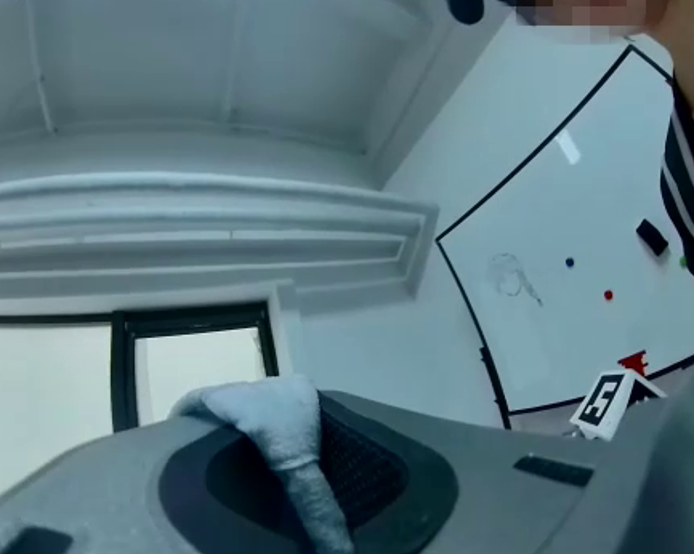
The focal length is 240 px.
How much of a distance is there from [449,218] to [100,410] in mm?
2315

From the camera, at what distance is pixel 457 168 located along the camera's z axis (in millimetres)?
1397

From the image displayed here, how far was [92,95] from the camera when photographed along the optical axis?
0.88m

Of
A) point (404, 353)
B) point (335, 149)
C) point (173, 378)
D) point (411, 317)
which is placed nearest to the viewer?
point (173, 378)

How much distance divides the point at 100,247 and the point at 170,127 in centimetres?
113.2

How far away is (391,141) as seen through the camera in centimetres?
200.8

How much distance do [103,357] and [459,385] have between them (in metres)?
2.15

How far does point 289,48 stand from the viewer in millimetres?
1352

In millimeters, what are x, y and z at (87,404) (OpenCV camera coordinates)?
(-1323, 717, 740)

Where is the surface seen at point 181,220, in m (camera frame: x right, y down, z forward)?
(-0.719, -0.256, 0.892)

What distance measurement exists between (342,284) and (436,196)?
0.85 m

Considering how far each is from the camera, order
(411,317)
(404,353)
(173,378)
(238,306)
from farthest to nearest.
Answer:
(411,317), (404,353), (238,306), (173,378)

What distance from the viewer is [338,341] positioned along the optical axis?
53.87 inches

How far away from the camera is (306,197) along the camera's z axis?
1.05 metres

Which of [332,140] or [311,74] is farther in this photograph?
[332,140]

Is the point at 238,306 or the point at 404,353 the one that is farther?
the point at 404,353

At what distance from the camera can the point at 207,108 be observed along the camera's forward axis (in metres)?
1.47

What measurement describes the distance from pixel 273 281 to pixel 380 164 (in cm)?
154.9

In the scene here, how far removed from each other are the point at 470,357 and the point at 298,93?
230.8 cm

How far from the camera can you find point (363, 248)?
176.2 cm

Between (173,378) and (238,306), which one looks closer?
(173,378)

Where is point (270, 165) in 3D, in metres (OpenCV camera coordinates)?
(-0.533, -0.818, 1.599)

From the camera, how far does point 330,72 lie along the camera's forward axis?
1635mm
